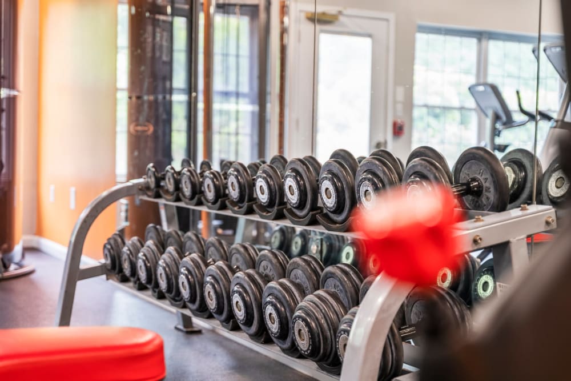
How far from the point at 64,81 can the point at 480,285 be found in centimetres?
453

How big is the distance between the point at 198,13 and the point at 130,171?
47.6 inches

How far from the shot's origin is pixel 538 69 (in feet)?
6.74

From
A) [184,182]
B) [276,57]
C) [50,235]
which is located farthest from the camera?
[50,235]

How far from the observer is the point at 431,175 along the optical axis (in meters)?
1.60

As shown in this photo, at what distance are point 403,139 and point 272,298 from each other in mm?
1412

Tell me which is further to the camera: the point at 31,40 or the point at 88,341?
the point at 31,40

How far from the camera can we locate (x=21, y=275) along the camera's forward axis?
475 centimetres

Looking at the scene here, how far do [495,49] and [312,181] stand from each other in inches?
57.0

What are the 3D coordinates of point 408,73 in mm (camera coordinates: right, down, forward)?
(617, -584, 3082)

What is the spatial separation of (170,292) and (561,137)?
250cm

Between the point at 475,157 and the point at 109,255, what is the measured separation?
212 centimetres

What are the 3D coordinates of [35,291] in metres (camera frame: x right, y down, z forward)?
(-1.74, 0.70, 4.27)

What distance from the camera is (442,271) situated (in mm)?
1962

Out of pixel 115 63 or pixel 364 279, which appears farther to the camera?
pixel 115 63

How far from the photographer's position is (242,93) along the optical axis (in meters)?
4.22

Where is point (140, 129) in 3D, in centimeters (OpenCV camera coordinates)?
(-102, -43, 433)

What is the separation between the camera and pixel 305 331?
1.93 m

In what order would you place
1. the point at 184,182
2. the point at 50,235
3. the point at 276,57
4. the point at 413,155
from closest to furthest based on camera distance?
the point at 413,155
the point at 184,182
the point at 276,57
the point at 50,235

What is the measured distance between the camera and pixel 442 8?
302cm

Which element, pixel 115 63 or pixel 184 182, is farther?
pixel 115 63

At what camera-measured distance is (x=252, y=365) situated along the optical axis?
2826 millimetres

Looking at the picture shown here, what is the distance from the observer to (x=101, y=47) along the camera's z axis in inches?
192
